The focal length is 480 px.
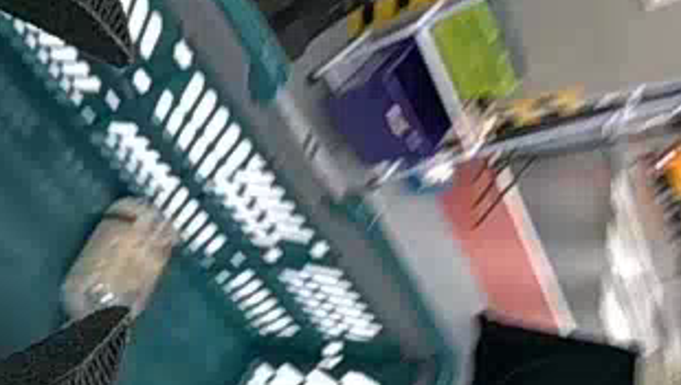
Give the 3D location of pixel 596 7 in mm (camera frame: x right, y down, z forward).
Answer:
(912, -660, 1716)

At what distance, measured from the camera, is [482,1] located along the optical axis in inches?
62.66

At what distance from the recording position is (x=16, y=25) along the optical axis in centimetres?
35.5

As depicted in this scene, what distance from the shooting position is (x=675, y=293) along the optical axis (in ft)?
15.64

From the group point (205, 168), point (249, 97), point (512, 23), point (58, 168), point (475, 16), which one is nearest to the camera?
point (249, 97)

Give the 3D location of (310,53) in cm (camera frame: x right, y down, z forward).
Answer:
(-13.4, -61.5, 209.8)

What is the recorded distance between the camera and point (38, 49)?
0.36 metres

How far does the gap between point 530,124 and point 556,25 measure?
400 mm

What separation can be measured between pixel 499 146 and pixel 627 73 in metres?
0.53

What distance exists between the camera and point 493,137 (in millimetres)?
1969

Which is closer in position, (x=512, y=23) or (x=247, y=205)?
(x=247, y=205)

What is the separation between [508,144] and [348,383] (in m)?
1.62

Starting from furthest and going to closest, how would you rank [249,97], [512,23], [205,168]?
[512,23], [205,168], [249,97]

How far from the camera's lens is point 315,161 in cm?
30.6

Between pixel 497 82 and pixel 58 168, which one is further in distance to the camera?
pixel 497 82

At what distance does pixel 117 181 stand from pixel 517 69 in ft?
5.39

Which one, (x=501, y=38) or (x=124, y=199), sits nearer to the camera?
(x=124, y=199)

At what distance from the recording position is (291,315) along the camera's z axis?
17.74 inches

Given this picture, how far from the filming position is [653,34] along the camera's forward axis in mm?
1682

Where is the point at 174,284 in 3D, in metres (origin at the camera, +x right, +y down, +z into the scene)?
(-0.164, 0.091, 0.465)

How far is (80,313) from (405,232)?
2.24 metres

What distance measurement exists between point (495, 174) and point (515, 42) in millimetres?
1179

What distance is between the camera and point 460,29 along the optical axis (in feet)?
5.49
